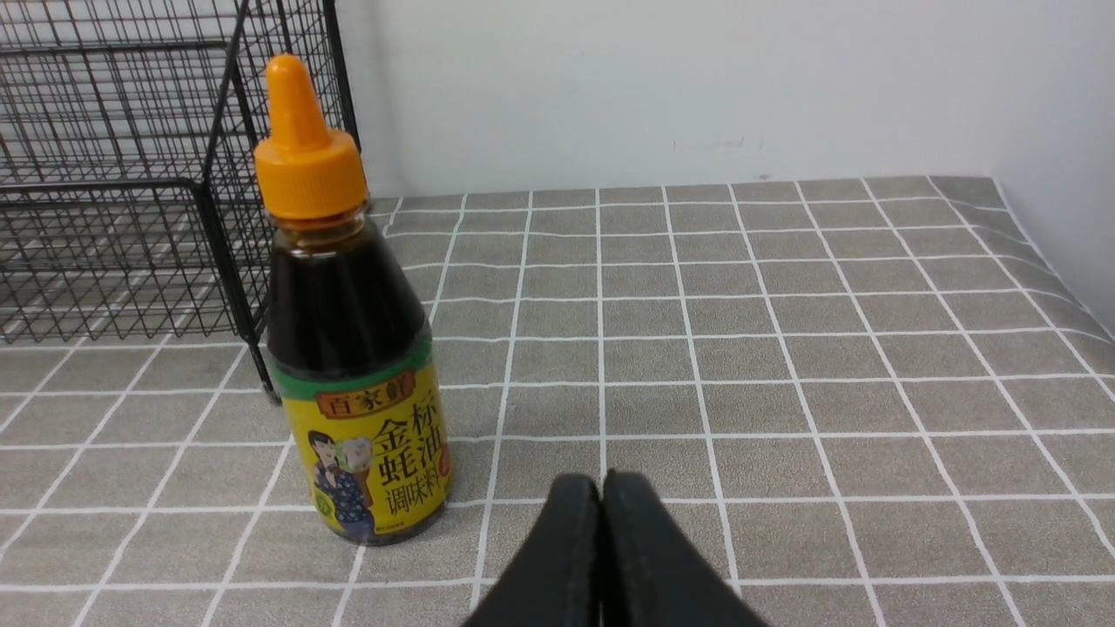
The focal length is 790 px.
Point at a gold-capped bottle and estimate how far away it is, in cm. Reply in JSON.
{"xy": [350, 342], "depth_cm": 26.7}
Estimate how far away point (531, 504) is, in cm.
33.6
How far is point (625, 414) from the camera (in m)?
0.383
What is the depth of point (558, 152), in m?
0.586
